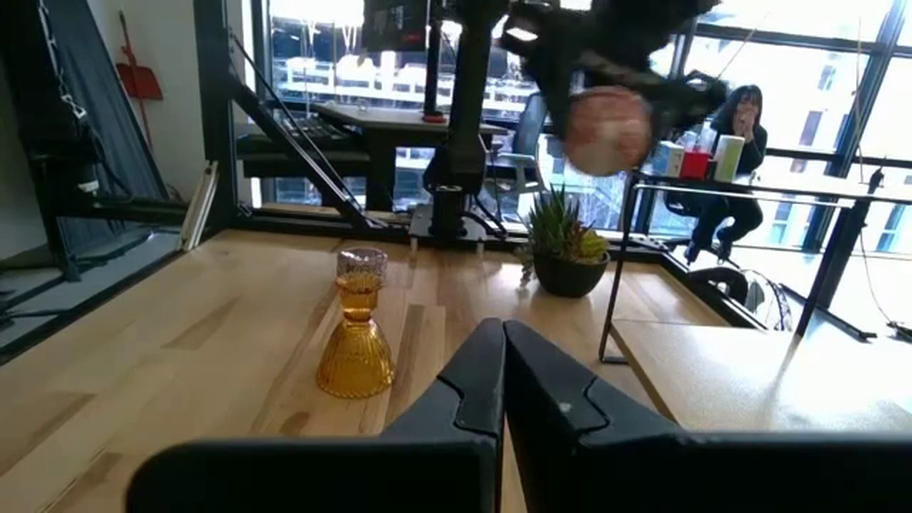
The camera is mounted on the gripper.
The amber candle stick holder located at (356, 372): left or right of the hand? left
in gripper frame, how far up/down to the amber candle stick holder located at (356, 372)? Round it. 17 centimetres down
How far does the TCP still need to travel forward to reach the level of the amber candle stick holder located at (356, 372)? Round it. 23 centimetres
